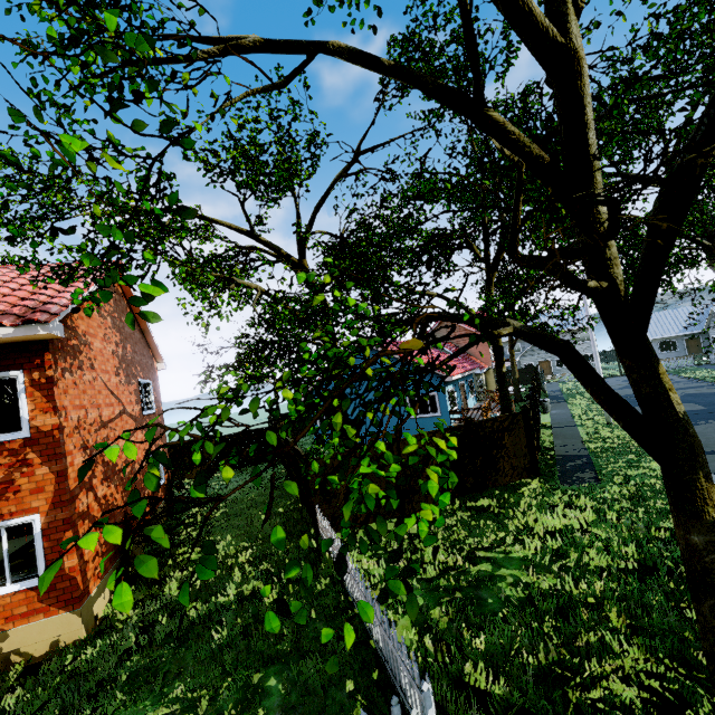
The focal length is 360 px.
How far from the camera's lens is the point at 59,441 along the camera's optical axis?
764 centimetres

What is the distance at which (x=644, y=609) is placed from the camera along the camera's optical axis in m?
6.05

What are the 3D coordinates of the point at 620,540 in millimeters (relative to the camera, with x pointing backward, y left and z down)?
(-7930, -5836, 4052)

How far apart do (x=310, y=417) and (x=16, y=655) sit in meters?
9.22

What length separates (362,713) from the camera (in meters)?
3.76

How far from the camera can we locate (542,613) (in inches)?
247

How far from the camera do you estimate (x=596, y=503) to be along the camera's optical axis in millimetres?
9492

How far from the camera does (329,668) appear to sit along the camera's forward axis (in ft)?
6.37

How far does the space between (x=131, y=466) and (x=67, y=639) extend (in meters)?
5.13

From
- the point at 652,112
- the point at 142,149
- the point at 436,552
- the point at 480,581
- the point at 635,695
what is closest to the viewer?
the point at 436,552

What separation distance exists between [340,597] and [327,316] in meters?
6.49

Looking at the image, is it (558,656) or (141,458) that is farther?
(141,458)

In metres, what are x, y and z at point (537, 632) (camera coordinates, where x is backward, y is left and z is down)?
(-6.04, -3.05, 4.65)

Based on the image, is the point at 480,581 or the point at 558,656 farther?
the point at 480,581

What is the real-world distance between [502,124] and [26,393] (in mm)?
10162

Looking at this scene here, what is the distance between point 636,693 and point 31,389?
11.6 metres

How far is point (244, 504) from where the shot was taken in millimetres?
14484

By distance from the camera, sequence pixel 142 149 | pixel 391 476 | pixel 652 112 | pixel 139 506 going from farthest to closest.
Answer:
pixel 652 112 > pixel 142 149 > pixel 391 476 > pixel 139 506

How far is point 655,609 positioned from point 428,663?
372cm

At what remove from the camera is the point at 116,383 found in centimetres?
1152

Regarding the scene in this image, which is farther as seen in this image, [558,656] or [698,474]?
[558,656]

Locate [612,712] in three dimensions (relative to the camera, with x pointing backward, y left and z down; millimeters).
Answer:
(-4539, -3241, 4504)

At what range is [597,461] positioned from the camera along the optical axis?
13.8 metres
